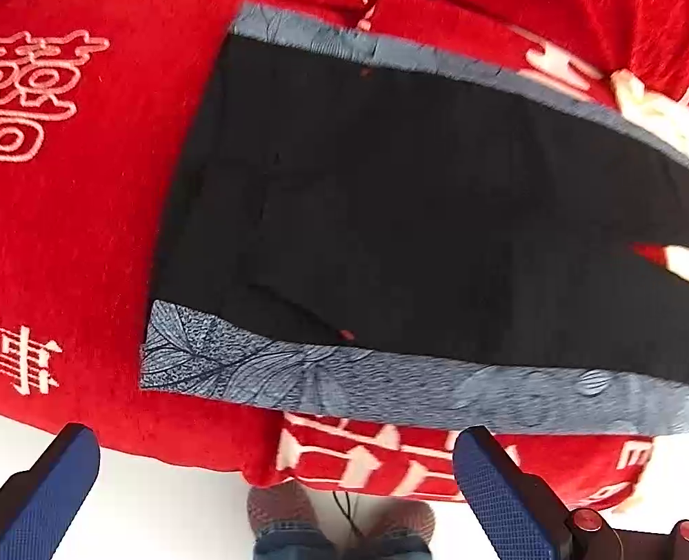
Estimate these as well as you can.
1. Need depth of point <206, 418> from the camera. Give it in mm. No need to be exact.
Approximately 292 millimeters.
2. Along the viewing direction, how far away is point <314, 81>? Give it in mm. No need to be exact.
Approximately 338 millimeters.
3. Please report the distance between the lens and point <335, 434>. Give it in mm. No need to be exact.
Approximately 304 millimeters.
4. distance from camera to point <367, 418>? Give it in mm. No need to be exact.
Approximately 272 millimeters.
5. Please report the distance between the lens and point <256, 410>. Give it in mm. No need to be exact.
Approximately 296 millimeters.
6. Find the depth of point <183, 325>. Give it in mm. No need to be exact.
Approximately 254 millimeters.
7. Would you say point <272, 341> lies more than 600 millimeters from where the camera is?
Nope.
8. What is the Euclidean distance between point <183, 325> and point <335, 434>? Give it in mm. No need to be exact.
Approximately 138 millimeters.
